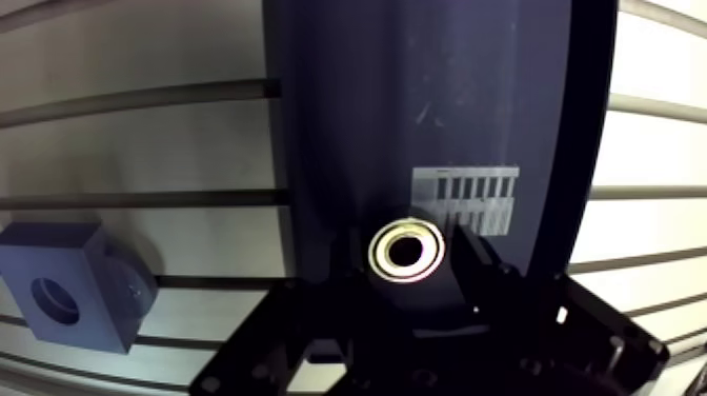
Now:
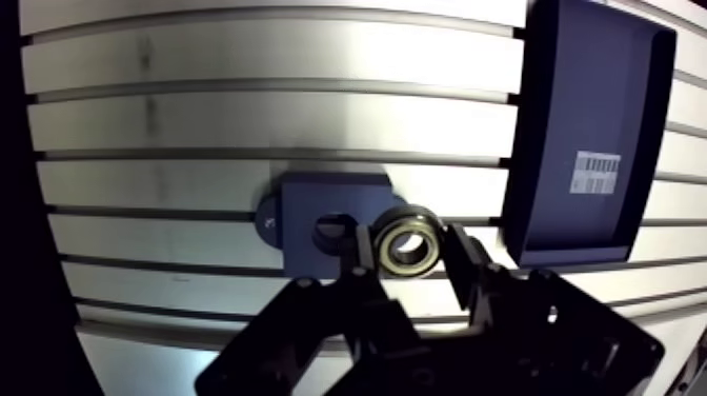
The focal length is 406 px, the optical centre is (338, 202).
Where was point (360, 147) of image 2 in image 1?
[63, 191]
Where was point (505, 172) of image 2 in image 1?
[274, 211]
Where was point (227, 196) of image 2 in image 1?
out of view
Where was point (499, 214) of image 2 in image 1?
[282, 274]
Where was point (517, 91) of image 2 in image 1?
[263, 74]
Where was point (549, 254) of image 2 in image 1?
hidden
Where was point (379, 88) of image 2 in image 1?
[72, 109]
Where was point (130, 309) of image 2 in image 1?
out of view
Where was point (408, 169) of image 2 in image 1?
[128, 215]
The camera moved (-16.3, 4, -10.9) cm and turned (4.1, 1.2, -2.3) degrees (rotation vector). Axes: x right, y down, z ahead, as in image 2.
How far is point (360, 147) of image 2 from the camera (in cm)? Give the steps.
Same point in image 1: (63, 191)
Lens distortion: too large to triangulate
Estimated depth ≈ 28.4 cm
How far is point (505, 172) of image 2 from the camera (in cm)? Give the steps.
Same point in image 1: (274, 211)
Lens distortion: too large to triangulate
Estimated depth ≈ 29.4 cm
